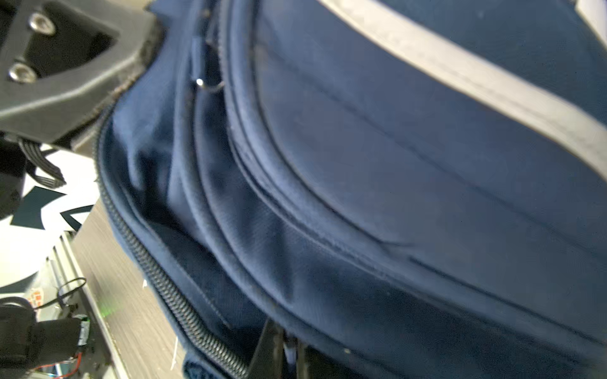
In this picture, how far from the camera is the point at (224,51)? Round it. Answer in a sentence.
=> Along the camera's viewing axis, the point at (224,51) is 6 cm out.
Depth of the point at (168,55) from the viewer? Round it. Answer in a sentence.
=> In camera coordinates, the point at (168,55) has a depth of 7 cm.
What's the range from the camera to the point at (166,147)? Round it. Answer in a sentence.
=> The z-distance from the camera to the point at (166,147) is 7 cm.
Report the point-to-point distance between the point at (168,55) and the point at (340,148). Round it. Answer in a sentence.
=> Taking depth into account, the point at (168,55) and the point at (340,148) are 6 cm apart.
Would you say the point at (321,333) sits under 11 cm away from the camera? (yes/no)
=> yes
